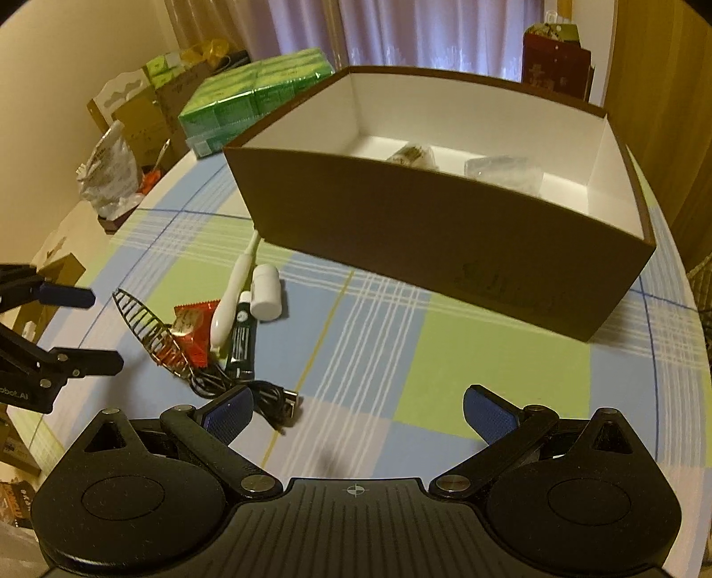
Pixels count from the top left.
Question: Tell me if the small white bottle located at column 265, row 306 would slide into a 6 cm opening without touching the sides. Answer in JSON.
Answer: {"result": true}

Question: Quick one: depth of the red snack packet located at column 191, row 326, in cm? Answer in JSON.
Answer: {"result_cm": 25.7}

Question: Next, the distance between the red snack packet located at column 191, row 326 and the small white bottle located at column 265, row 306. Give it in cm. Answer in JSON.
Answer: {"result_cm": 6.7}

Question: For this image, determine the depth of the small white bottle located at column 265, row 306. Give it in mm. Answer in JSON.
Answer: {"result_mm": 269}

